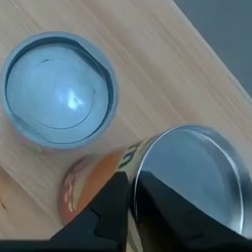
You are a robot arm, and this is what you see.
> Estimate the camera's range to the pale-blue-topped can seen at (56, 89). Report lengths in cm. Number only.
15.0
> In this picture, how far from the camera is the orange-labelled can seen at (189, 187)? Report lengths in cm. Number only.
13.2
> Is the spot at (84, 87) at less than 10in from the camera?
Yes.
